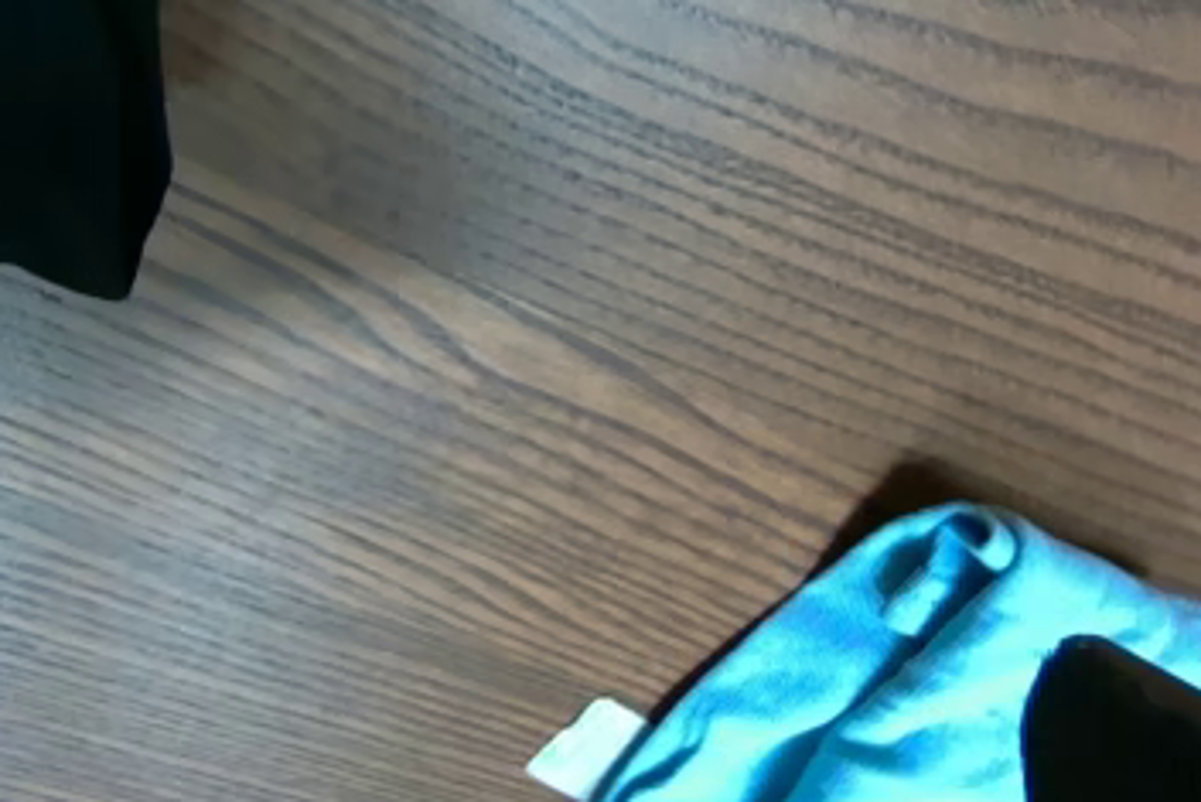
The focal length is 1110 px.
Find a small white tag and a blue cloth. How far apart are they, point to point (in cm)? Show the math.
Small white tag: at (571, 762), depth ≈ 25.6 cm
Blue cloth: at (823, 776), depth ≈ 25.2 cm
Gap in the image plane ≈ 5.7 cm
Depth gap = 25.6 − 25.2 = 0.4 cm
Total distance = √(gap in the image plane² + depth gap²) = √(5.7² + 0.4²) = 5.7 cm
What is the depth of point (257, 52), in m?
0.178
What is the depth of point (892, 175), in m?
0.214
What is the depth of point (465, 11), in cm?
18.3
